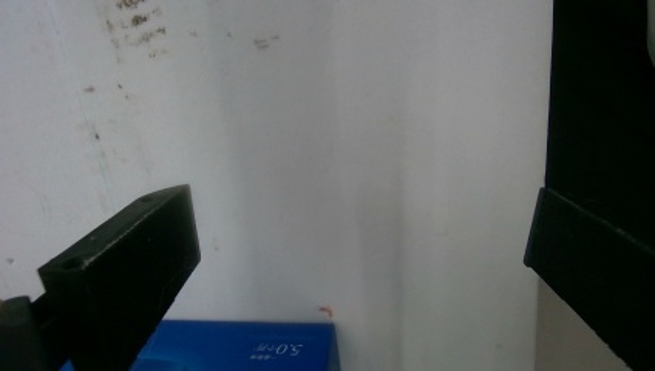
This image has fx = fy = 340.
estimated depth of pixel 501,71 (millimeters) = 189
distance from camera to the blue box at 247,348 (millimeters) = 231
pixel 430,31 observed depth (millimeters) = 189
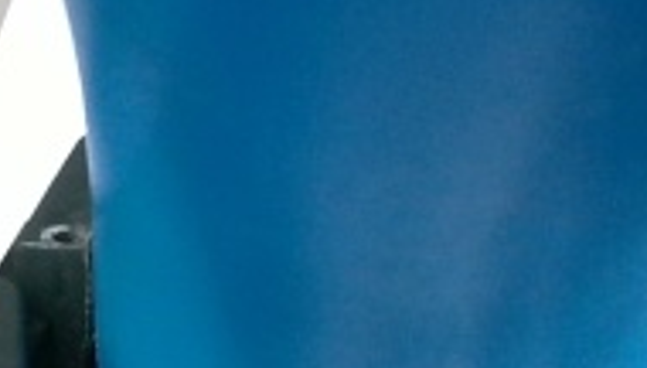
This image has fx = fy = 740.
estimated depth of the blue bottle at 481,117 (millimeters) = 50
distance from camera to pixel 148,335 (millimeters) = 68
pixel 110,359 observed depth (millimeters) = 73
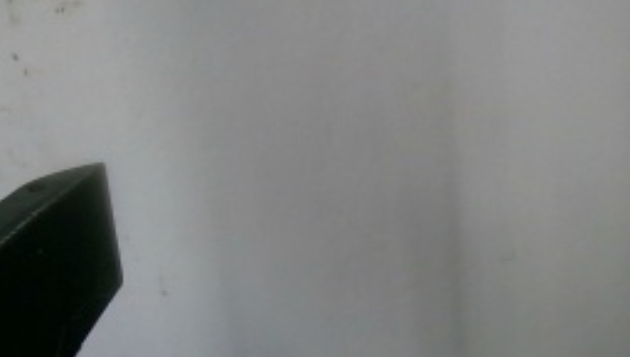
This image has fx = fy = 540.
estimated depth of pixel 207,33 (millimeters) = 223
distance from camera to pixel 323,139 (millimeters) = 226
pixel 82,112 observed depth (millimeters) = 244
